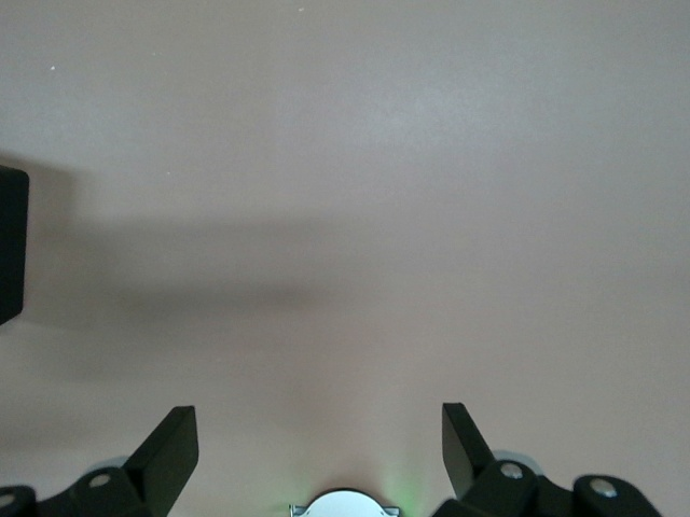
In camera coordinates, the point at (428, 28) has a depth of fifty-four centimetres.
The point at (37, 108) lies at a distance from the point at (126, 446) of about fifty-four centimetres.
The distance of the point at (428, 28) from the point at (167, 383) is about sixty-five centimetres.
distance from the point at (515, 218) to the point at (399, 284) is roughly nineteen centimetres
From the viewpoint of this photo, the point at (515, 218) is fifty-nine centimetres away.
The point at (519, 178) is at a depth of fifty-eight centimetres.
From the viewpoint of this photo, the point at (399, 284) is sixty-two centimetres away.
